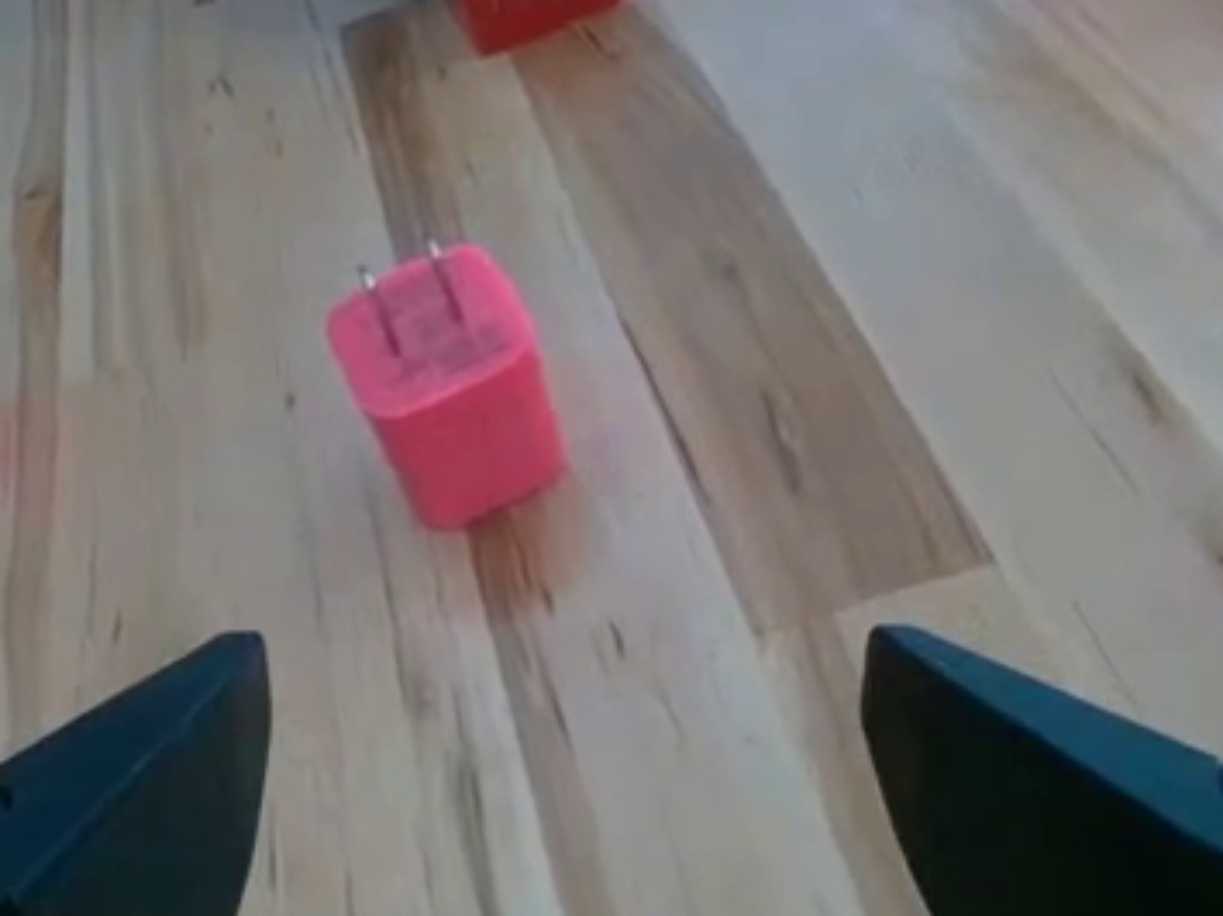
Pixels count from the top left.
At its longest, the pink adapter located at (456, 383) measures roughly 50 millimeters.
To fit around the pink adapter located at (456, 383), the fingers should spread 32 millimeters.
